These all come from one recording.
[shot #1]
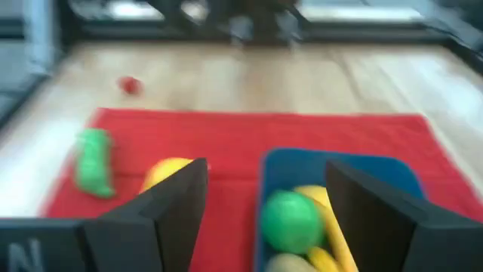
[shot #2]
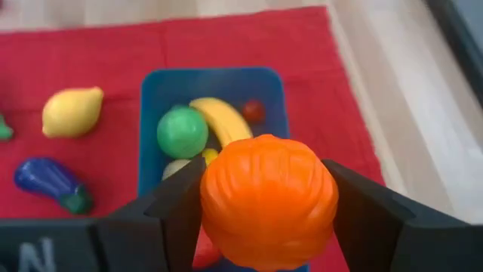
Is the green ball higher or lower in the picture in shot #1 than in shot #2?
lower

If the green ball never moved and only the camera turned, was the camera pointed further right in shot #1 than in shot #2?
no

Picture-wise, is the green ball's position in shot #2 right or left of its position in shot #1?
left

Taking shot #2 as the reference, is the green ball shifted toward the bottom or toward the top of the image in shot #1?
toward the bottom

